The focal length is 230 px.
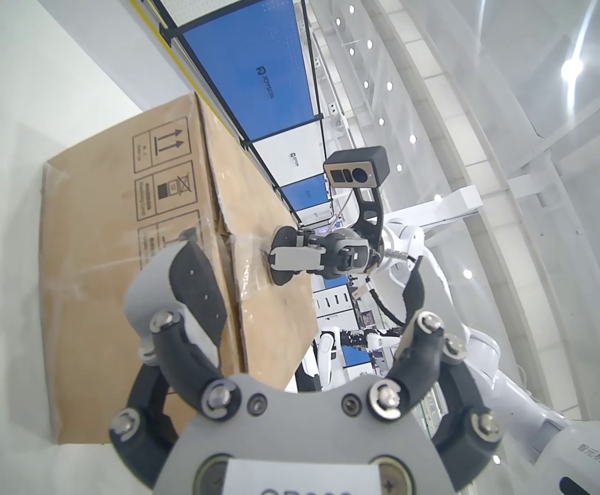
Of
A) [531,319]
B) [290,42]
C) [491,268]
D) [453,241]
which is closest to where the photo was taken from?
[290,42]

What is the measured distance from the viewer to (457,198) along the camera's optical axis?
6.231 metres

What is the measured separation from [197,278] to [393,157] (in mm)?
9421

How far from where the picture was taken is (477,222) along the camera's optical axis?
651.9 cm

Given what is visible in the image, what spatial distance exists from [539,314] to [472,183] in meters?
3.889

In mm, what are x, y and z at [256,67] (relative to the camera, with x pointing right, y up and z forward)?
(-479, 1723, 2072)

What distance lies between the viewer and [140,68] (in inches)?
50.59

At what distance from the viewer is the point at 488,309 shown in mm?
6463

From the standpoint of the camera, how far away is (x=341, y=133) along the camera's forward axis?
7.603 m

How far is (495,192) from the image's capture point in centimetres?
608.4

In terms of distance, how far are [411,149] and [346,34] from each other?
4740 millimetres

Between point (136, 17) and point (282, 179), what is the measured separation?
2752mm

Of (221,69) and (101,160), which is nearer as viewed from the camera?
(101,160)

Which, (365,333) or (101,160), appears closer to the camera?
(101,160)

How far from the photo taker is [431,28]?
606.8 centimetres

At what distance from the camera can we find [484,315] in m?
6.504

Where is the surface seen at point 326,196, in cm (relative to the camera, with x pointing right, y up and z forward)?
(46.1, 112.6, 495.0)

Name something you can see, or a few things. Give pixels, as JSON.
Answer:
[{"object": "brown cardboard box", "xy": [117, 327]}]
